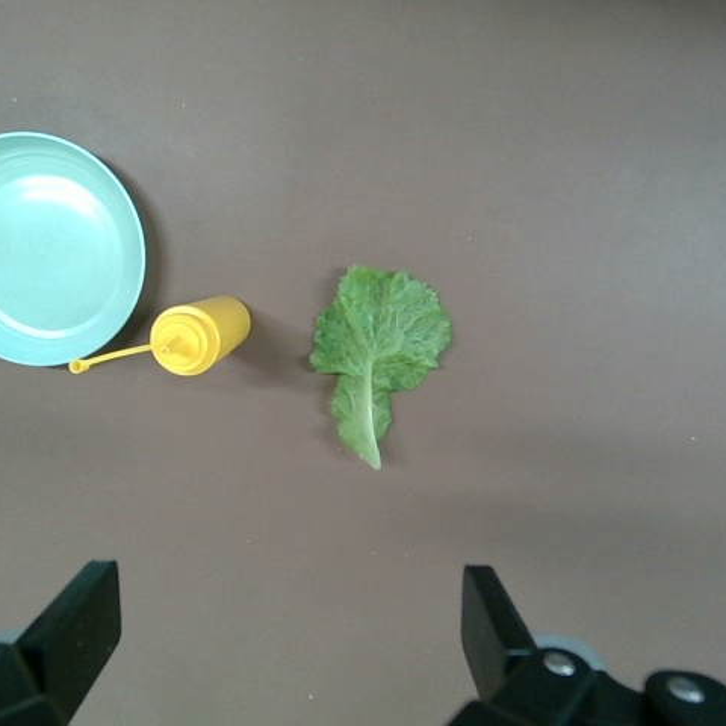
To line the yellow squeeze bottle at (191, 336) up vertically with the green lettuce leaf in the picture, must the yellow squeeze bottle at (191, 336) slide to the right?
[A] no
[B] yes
[B]
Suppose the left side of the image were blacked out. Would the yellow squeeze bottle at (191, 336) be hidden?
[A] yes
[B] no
[A]
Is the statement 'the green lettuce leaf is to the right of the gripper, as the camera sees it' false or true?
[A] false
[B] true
[B]
